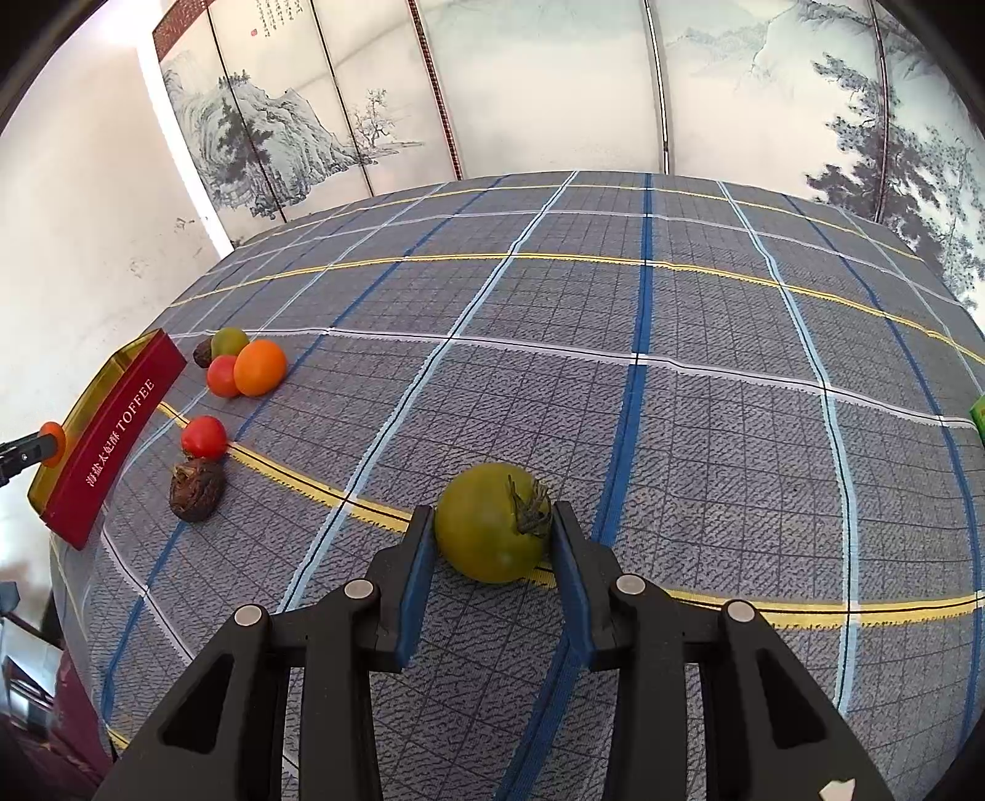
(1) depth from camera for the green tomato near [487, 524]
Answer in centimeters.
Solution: 10.2
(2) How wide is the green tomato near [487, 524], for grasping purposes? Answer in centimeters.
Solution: 3.4
